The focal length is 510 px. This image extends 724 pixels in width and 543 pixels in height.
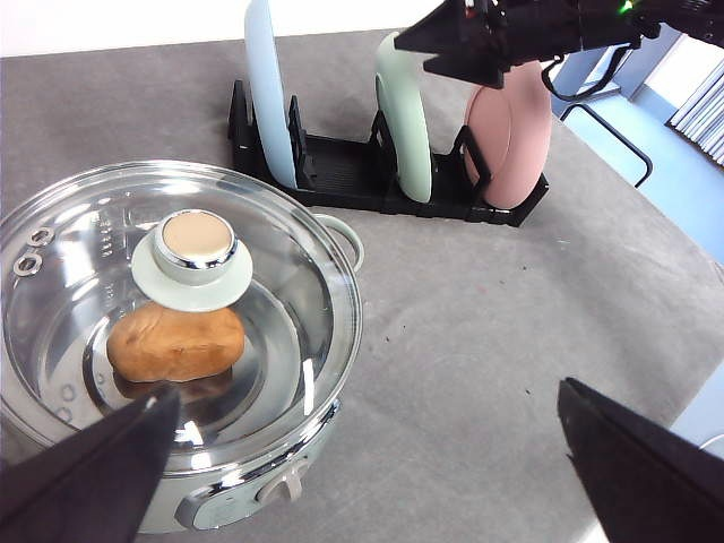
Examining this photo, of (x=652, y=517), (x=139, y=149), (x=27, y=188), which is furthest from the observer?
(x=139, y=149)

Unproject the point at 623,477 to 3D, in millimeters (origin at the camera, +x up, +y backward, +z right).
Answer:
(-37, -93, 45)

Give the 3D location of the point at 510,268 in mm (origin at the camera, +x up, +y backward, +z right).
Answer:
(3, -686, 179)

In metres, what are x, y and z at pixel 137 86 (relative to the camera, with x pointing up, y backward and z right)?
(0.237, -0.665, -0.307)

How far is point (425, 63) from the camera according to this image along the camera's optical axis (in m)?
0.511

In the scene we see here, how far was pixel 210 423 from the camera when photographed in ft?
1.311

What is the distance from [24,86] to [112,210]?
13.81 inches

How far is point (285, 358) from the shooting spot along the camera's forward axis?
452 millimetres

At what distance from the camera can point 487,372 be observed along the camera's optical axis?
1.843ft

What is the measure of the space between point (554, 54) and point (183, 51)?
1.760ft

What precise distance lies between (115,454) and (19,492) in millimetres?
17

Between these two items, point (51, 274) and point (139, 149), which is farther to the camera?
point (139, 149)

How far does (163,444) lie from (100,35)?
0.737 metres

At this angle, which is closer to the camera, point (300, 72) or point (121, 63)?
point (121, 63)

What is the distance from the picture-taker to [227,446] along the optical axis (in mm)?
302

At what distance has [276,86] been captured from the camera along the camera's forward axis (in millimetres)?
481

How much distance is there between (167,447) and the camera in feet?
0.369

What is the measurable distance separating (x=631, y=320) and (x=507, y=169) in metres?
0.276

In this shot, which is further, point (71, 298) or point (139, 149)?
point (139, 149)

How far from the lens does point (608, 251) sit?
785mm

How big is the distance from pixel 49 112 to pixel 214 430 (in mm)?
435

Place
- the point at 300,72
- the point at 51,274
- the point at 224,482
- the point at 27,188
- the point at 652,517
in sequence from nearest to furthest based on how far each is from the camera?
the point at 652,517, the point at 224,482, the point at 51,274, the point at 27,188, the point at 300,72

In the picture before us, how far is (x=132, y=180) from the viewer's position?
387mm
